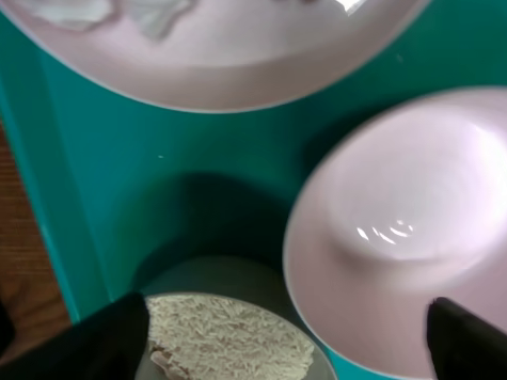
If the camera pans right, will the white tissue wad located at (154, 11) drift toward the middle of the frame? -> no
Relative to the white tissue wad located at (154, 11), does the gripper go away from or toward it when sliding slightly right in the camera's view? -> away from
